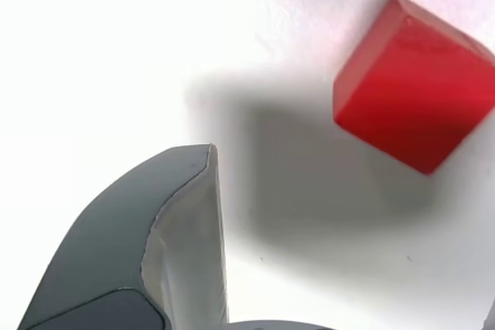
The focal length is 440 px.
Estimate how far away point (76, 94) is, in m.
0.21
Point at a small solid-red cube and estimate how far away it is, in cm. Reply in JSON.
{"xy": [418, 83], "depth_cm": 13.5}
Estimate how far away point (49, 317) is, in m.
0.07
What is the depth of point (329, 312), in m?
0.25
